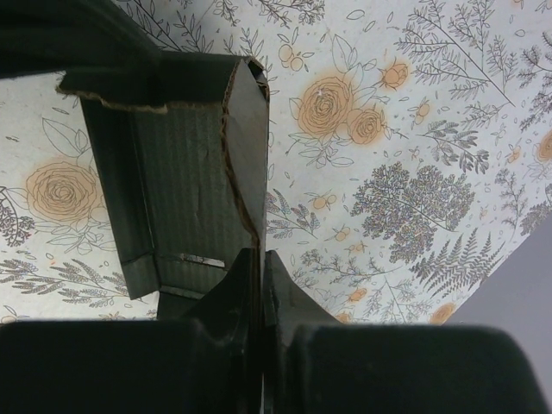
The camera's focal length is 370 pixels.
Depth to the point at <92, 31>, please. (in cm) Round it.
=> I'd estimate 11 centimetres.
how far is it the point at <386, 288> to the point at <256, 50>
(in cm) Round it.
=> About 29 centimetres, straight-line.
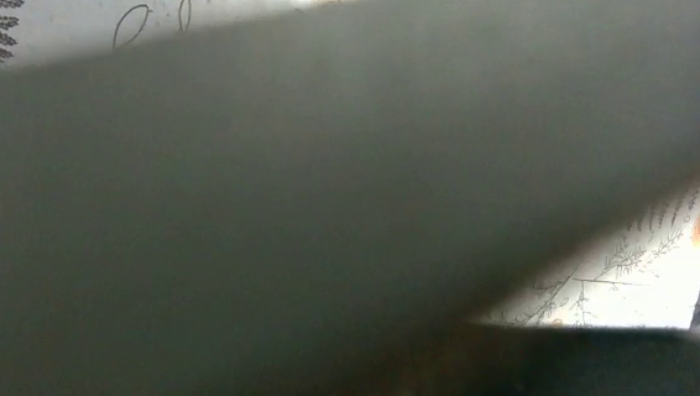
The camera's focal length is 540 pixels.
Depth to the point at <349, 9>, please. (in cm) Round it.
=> I'd estimate 15 centimetres.
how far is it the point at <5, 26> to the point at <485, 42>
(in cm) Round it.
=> About 14 centimetres, straight-line.
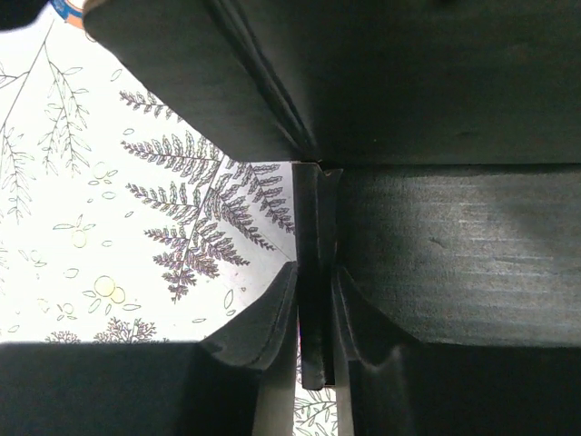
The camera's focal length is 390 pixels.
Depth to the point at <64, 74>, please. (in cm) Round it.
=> I'd estimate 17 centimetres.
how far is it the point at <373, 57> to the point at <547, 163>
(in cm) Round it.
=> About 9 centimetres, straight-line.
